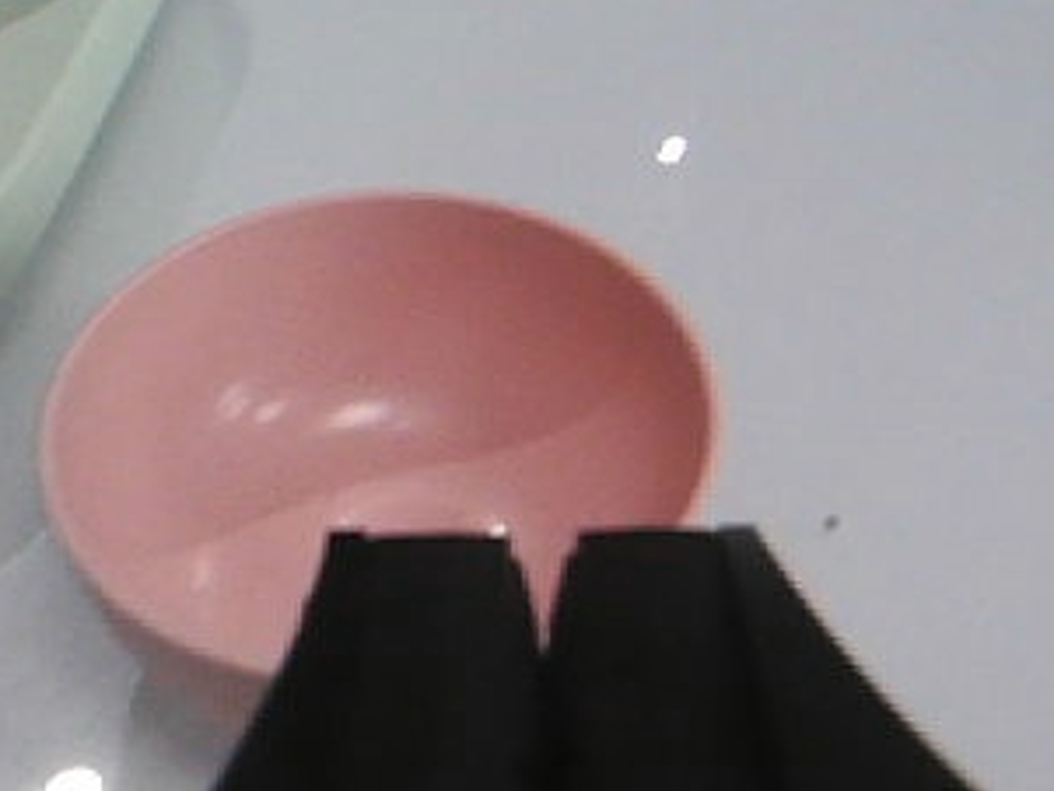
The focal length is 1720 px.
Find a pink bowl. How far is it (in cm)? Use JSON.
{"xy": [369, 358], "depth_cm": 40.4}
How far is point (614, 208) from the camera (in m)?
0.49
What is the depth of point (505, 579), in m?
0.10
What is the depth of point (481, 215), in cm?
39.7
